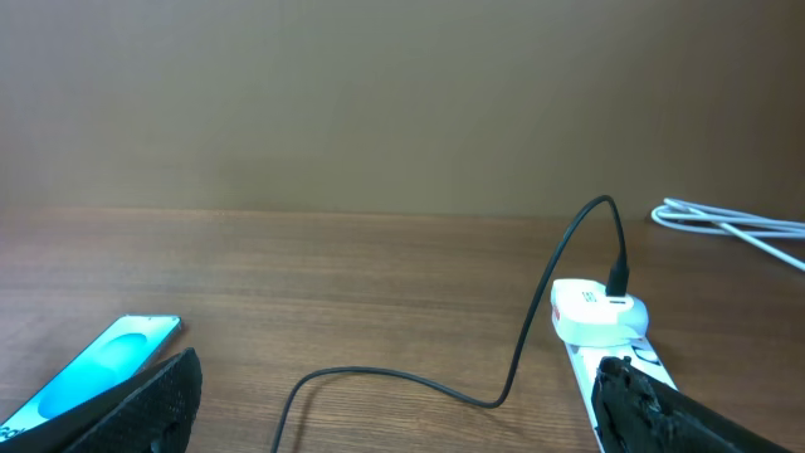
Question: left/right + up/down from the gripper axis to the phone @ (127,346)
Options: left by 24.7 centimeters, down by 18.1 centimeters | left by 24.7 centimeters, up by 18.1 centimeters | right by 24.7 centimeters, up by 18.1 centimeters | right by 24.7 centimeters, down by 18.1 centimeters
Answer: left by 24.7 centimeters, down by 18.1 centimeters

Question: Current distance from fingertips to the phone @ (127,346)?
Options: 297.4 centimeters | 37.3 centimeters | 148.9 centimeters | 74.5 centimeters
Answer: 37.3 centimeters

